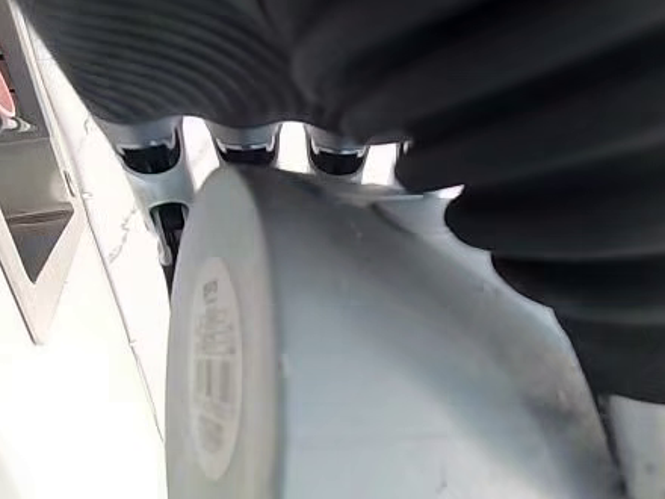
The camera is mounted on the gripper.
**Question:** Which of the surface at (502,263) and the surface at (213,266) is at the front, depth-wise? Tell me briefly.
**Answer:** The surface at (502,263), it seems.

**Question:** Camera distance of the surface at (570,164)? Measure in inches. Tell me briefly.
**Answer:** Looks like 2.0 inches.

**Question:** What's the distance from my viewpoint to the surface at (94,109)? Measure in inches. Answer in a sentence.
**Answer:** I'd say 3.7 inches.

**Question:** How far off is the surface at (73,197) from whoever took this picture? Measure in inches. Answer in a sentence.
**Answer:** I'd say 21.1 inches.

